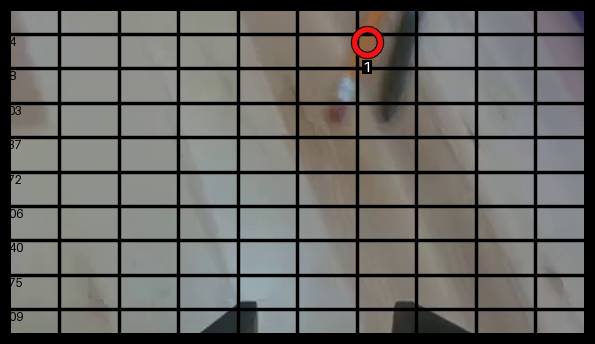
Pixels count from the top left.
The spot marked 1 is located 16.4 centimetres from the end effector's fingertips.
